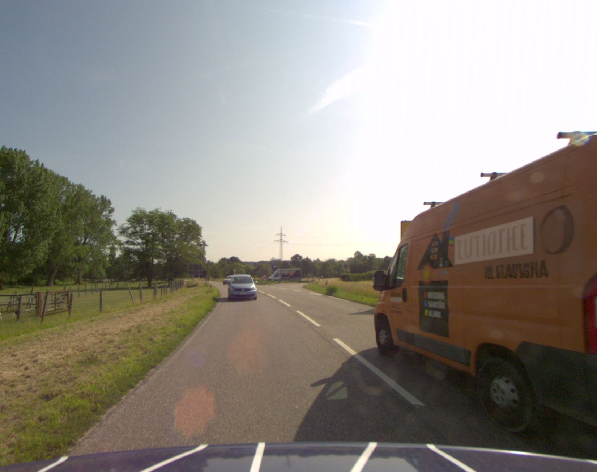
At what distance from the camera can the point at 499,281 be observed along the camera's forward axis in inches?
131

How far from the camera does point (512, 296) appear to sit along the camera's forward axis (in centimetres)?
309

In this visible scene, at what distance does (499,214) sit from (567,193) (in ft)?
2.23

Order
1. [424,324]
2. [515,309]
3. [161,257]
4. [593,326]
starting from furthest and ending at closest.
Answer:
[161,257], [424,324], [515,309], [593,326]

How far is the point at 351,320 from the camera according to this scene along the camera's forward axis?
1149cm

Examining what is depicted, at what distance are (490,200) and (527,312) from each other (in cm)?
139

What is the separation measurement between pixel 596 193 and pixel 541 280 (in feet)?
2.30

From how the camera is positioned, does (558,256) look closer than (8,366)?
Yes

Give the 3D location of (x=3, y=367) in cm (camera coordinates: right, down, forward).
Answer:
(-628, 275, 600)

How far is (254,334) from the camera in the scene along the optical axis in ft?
29.2

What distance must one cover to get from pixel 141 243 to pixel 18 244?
31523mm

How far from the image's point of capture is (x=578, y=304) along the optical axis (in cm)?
250

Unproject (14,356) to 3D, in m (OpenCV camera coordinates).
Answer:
(-6.96, 2.91, 6.98)

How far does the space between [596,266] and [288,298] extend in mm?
19416

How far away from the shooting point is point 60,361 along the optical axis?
19.2ft

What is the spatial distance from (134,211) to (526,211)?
251 ft

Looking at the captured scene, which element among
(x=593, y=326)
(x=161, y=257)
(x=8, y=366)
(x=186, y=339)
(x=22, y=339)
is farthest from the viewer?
(x=161, y=257)

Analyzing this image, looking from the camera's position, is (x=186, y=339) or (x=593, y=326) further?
(x=186, y=339)

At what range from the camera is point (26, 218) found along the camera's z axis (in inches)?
2842

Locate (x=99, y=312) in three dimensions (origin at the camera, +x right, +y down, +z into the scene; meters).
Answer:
(-13.21, 4.99, 19.89)

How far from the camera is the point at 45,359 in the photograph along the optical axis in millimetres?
6186

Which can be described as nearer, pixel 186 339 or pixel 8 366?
pixel 8 366

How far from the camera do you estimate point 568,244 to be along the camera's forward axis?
105 inches
